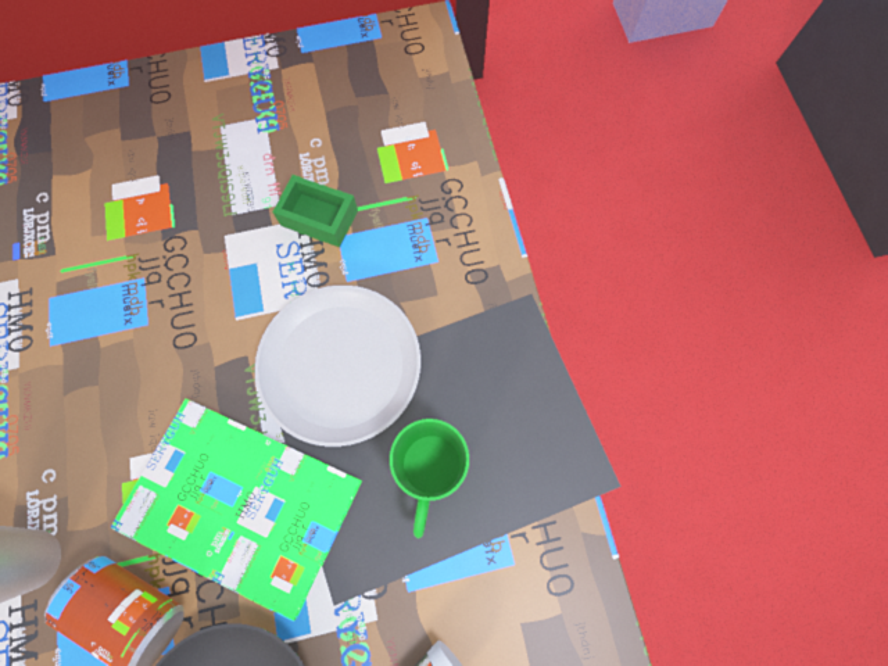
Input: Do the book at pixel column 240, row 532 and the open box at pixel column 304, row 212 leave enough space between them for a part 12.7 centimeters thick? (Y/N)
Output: Y
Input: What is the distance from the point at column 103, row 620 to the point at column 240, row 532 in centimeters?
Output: Roughly 14.3 centimeters
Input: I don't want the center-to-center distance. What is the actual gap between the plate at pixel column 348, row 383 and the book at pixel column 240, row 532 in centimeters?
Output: Roughly 1.5 centimeters
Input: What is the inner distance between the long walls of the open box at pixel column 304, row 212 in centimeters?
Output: Roughly 4.3 centimeters
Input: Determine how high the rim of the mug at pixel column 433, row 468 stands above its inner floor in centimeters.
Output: Roughly 9.6 centimeters
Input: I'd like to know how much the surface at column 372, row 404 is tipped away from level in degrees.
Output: Roughly 0 deg
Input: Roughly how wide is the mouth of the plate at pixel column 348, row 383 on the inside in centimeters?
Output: Roughly 19.2 centimeters
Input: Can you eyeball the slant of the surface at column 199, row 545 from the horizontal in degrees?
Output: Roughly 0 deg
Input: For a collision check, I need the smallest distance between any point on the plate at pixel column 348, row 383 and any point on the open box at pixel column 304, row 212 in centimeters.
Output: Roughly 6.2 centimeters
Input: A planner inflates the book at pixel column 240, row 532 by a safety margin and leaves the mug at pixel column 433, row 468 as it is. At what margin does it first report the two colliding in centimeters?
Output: Roughly 4.8 centimeters
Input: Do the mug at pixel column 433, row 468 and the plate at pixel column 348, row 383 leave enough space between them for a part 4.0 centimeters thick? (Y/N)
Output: N
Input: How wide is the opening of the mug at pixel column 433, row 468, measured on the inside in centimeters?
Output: Roughly 7.5 centimeters
